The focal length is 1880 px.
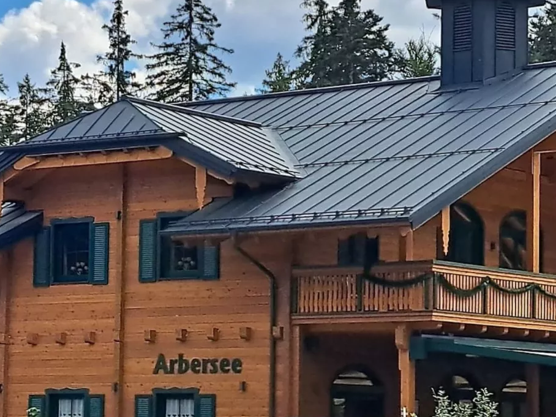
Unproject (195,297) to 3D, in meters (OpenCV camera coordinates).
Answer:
(-1.52, 1.63, 34.43)

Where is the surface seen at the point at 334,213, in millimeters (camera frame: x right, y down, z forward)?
(954, 83, 31682)

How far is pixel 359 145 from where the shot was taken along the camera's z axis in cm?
3574

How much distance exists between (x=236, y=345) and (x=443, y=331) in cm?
380

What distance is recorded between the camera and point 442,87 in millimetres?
38631

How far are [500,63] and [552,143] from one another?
3.80m

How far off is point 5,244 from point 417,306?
29.2 feet

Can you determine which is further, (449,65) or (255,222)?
(449,65)

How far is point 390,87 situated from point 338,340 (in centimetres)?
732

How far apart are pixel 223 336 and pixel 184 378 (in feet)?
3.82

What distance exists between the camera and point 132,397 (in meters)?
35.0

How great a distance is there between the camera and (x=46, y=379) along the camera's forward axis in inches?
1426

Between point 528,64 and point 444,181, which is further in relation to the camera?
point 528,64

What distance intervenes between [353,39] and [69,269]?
36.2 metres

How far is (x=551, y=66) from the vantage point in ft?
124

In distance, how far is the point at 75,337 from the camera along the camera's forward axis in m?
35.9

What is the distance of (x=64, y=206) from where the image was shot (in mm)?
36459

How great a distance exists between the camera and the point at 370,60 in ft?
233

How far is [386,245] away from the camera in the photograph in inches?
1323

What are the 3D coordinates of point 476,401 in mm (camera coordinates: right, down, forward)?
(2953, 2876, 27958)
